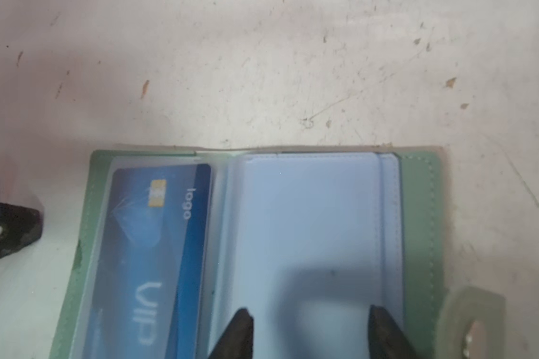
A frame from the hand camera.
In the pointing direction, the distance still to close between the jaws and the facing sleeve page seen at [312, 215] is 3.2 cm.
